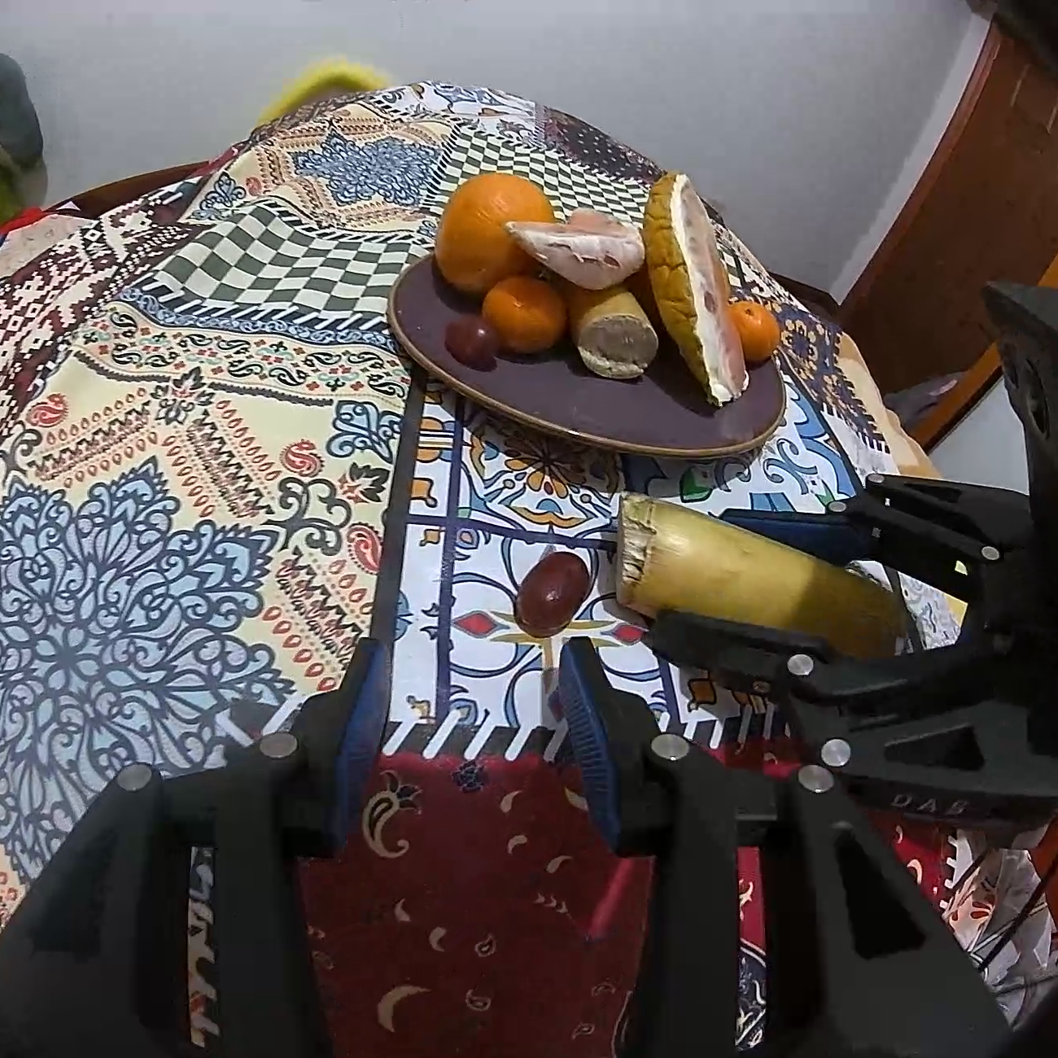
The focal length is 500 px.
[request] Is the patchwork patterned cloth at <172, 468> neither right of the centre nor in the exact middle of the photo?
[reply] yes
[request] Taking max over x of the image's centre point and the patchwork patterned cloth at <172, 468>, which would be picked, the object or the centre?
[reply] the centre
